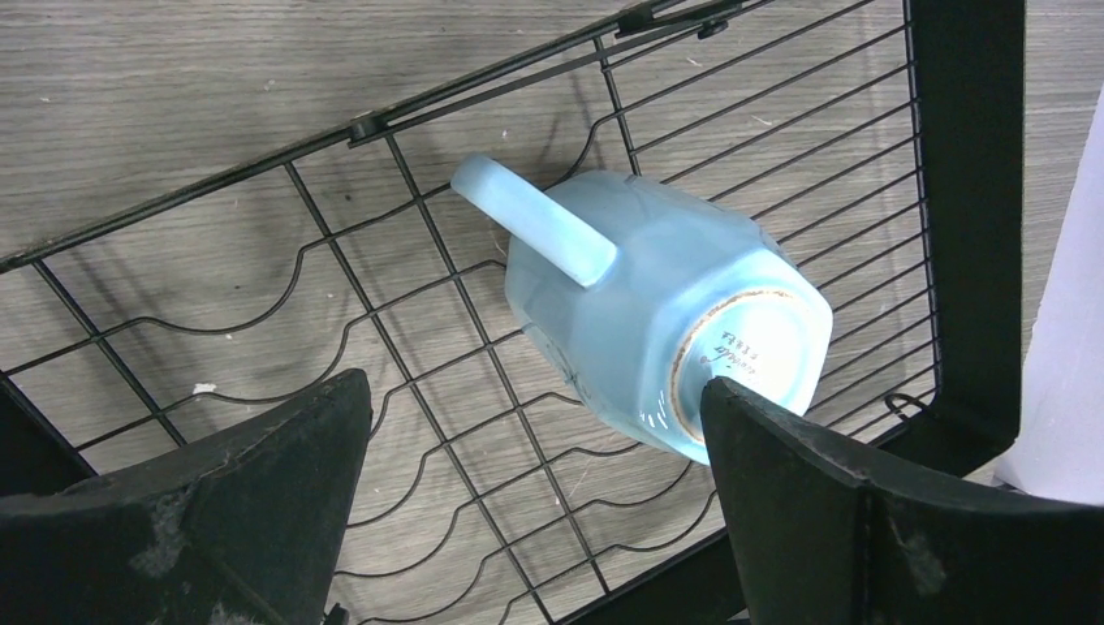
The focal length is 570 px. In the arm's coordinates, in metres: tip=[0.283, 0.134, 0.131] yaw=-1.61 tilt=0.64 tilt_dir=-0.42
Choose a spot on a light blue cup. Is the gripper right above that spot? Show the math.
Light blue cup: pixel (660, 298)
Spot straight below the gripper: (466, 288)
Gap right in the picture ≈ 0.032 m
Gap up in the picture ≈ 0.023 m
Picture right, in the arm's axes = (cos(yaw), sin(yaw)) = (cos(-1.61), sin(-1.61)) = (-0.039, -0.999)
Picture up, in the arm's axes = (-sin(yaw), cos(yaw)) = (0.999, -0.039)
Move = gap right × picture right + gap up × picture up = 0.032 × (-0.039, -0.999) + 0.023 × (0.999, -0.039) = (0.022, -0.033) m
New position = tip + move = (0.283, 0.134) + (0.022, -0.033) = (0.305, 0.101) m
Length of the move = √(0.022² + (-0.033)²) = 0.040 m
Lined up (within 0.02 m)? 0.040 ≥ 0.02, so no
